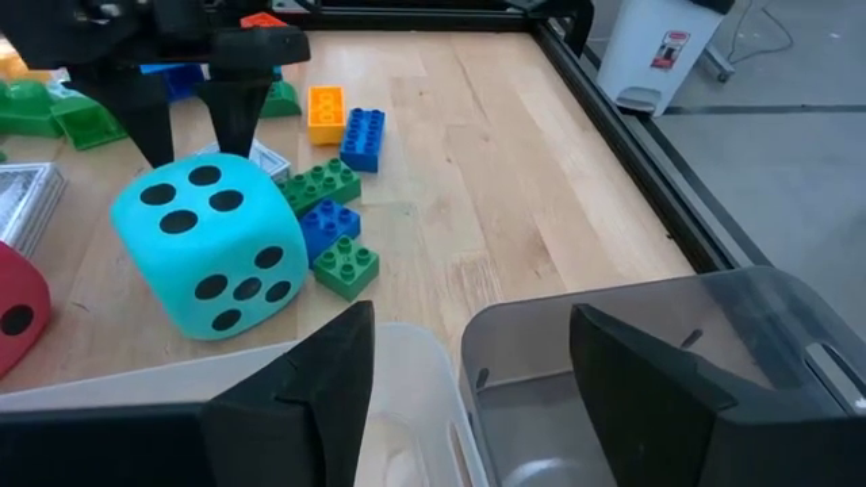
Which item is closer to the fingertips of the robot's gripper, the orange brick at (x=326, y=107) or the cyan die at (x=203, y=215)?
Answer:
The cyan die
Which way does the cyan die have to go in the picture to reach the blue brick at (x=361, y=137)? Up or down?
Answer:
Up
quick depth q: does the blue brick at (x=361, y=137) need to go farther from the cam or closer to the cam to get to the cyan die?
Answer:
Closer
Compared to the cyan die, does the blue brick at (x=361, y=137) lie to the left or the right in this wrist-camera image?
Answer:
Right
